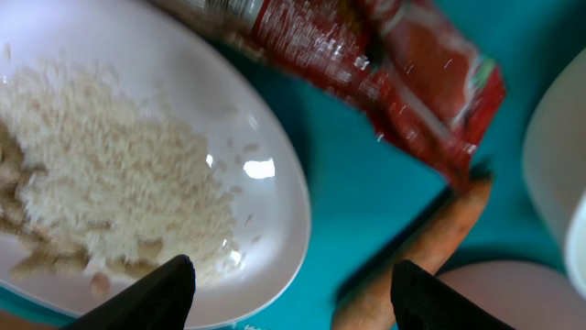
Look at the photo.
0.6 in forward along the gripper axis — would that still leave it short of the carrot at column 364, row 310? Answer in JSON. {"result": true}
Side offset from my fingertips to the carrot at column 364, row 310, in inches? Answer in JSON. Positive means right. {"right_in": 1.5}
